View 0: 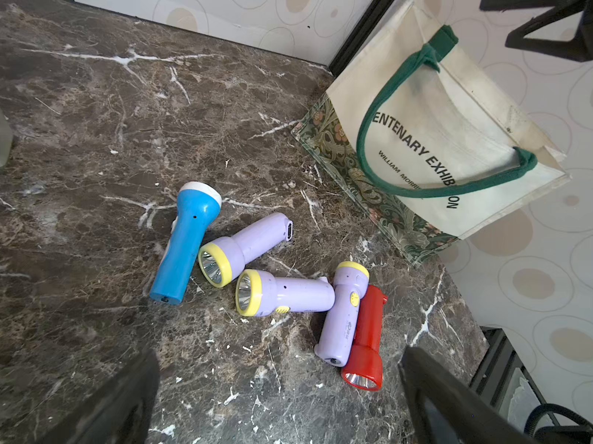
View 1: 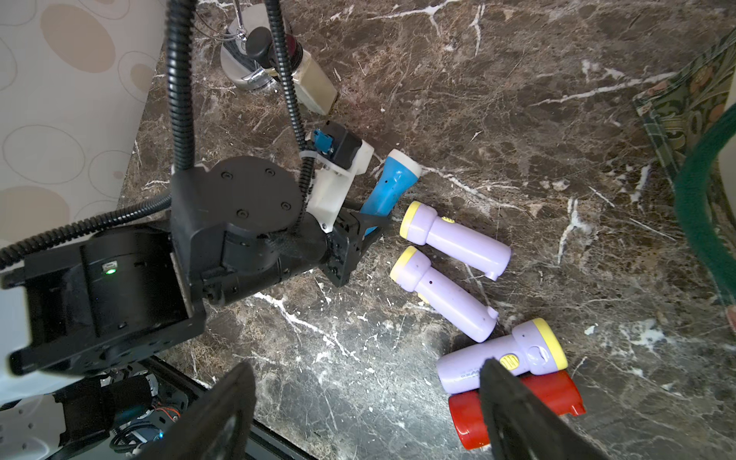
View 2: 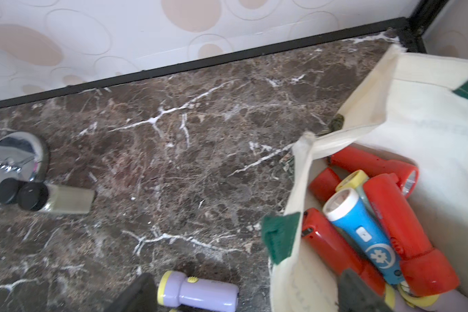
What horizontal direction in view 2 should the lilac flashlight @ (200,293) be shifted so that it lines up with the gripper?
right

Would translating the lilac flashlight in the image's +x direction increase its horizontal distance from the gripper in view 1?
Yes

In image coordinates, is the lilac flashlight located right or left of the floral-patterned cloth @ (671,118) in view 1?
left

